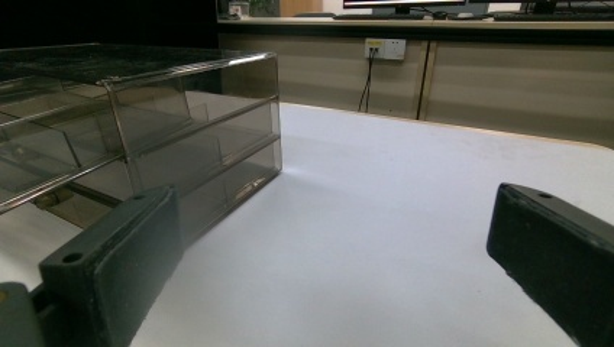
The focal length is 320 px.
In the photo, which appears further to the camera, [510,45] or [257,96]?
[510,45]

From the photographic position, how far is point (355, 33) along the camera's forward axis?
3.535 ft

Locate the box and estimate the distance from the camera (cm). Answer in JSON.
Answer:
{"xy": [132, 138], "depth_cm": 17.1}

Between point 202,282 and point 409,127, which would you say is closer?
point 202,282

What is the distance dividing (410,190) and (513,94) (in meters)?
0.894

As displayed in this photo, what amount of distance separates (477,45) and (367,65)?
1.119 ft

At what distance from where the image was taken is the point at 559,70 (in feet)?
2.867

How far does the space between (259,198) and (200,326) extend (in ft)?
0.398

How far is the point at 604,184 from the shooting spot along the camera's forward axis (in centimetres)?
28.0

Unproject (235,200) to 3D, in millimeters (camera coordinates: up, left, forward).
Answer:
(-21, 55, 245)

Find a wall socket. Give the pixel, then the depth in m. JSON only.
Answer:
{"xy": [384, 48], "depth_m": 1.048}

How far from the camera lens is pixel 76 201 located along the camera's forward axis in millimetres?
218

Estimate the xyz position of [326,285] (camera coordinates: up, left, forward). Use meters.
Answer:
(-0.062, -0.011, 0.174)

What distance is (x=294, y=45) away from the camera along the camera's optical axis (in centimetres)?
118.8

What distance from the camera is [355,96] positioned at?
116.2 cm

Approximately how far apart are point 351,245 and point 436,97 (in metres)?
0.973

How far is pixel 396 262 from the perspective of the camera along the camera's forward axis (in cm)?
19.0

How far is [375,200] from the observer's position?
25.4 cm

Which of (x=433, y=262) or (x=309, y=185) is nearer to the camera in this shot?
(x=433, y=262)
